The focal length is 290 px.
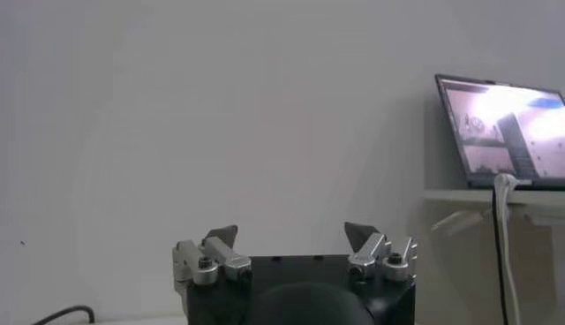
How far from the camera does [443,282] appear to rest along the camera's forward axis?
0.68 metres

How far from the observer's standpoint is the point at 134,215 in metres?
0.51

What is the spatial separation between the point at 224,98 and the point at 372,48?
36.4cm

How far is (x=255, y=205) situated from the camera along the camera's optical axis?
57.1 cm

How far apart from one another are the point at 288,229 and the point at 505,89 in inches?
25.67

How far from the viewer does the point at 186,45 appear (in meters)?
0.55

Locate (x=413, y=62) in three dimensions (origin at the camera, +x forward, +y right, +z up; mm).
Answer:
(697, 311, 254)

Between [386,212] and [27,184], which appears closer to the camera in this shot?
[27,184]

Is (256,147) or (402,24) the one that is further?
(402,24)

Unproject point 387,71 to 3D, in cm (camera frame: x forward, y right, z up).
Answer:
(67.5, 24.1, 22.3)

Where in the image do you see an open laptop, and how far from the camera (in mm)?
(503,132), 659 mm

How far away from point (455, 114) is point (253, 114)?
1.457 feet

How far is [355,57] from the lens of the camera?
0.65 m

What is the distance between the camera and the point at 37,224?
474mm

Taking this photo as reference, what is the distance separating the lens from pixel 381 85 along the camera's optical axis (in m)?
0.67

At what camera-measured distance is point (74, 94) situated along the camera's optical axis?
1.629ft

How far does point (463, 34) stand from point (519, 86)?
198 mm
